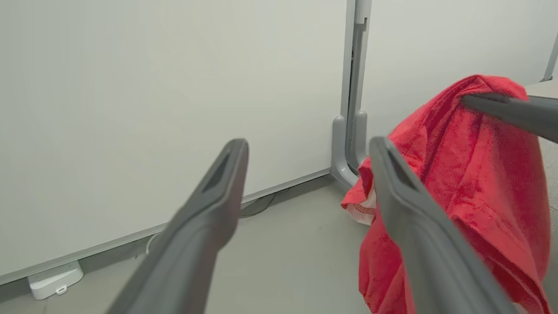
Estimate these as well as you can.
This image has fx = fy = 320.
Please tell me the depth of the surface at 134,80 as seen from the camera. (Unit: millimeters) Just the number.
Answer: 607
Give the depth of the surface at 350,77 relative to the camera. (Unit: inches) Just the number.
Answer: 32.8
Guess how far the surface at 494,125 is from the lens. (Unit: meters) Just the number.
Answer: 0.185
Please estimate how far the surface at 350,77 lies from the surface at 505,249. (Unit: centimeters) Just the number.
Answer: 71.6
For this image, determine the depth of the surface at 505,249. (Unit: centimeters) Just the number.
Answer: 17.1
